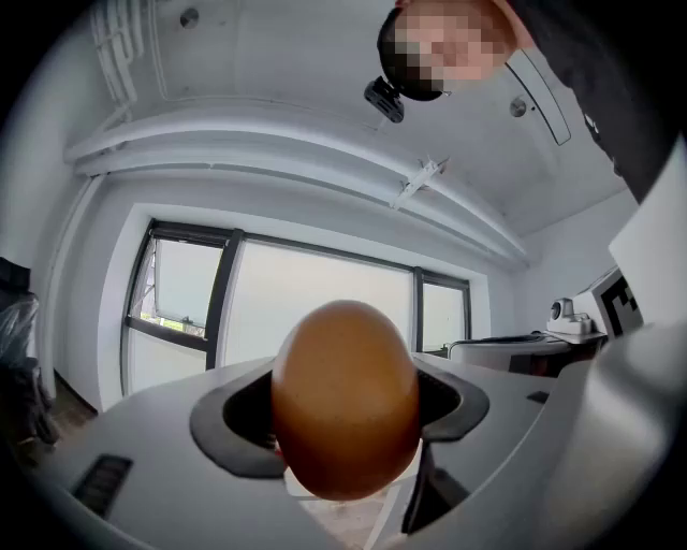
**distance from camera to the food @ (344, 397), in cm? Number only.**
5.9

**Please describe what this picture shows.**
A fisheye view shows a brown egg held between dark gripper fingers in a white room with dark-framed windows, while a person with a blurred face leans in from above.

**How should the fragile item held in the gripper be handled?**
Gently, with light, even pressure.

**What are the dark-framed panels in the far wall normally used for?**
Letting in daylight and fresh air.

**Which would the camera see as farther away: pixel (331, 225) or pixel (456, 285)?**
pixel (456, 285)

